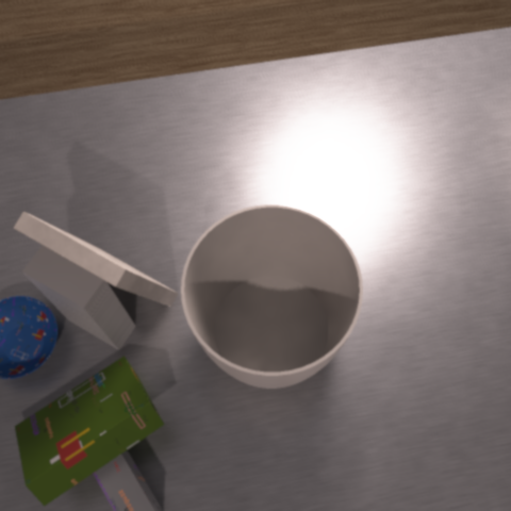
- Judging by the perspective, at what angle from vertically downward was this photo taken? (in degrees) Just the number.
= 23
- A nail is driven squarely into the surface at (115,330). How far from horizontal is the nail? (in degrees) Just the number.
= 0
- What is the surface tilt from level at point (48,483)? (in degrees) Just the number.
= 49
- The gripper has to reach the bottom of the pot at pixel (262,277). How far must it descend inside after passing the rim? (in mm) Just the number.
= 191
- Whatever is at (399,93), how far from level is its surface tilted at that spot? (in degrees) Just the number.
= 0
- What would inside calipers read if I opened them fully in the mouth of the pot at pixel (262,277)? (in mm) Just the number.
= 217
